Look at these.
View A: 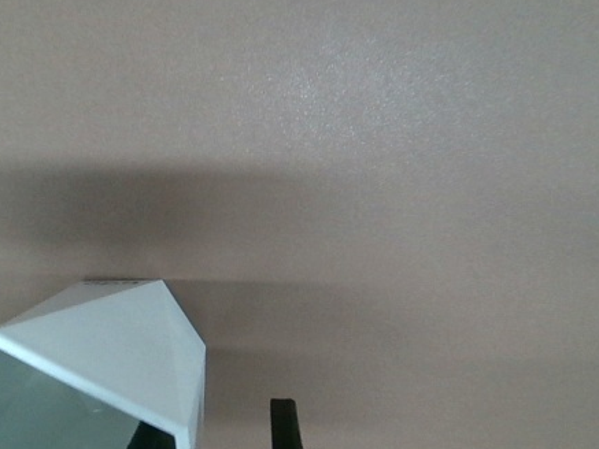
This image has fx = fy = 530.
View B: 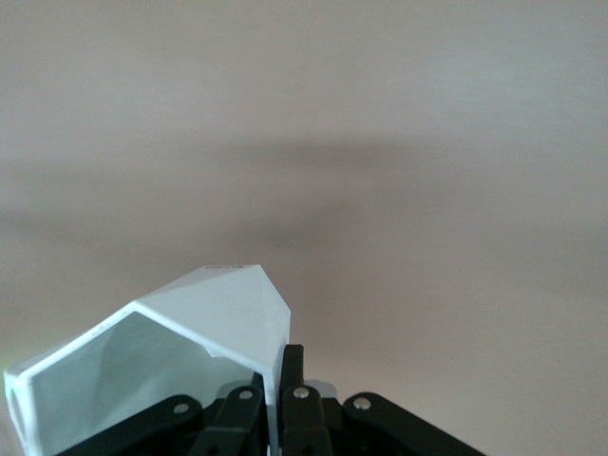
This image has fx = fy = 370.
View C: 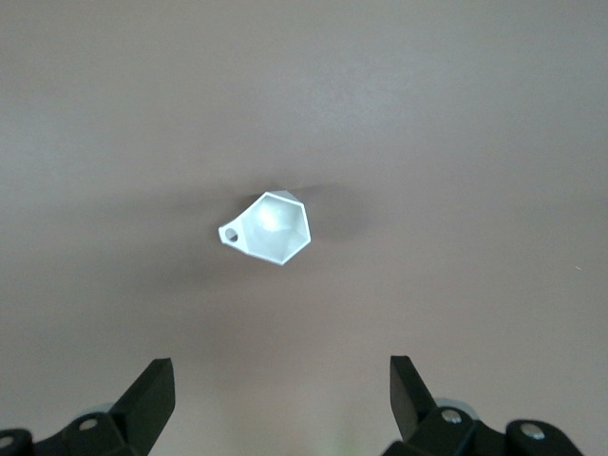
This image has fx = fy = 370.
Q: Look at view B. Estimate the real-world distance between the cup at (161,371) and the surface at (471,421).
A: 456 mm
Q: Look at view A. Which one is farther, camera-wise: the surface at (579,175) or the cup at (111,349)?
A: The surface at (579,175)
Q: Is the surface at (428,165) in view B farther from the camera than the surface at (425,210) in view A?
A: Yep
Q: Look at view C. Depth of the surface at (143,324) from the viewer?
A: 563 mm
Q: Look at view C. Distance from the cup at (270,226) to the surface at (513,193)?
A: 344 mm
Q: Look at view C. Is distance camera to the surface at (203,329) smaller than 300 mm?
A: Nope
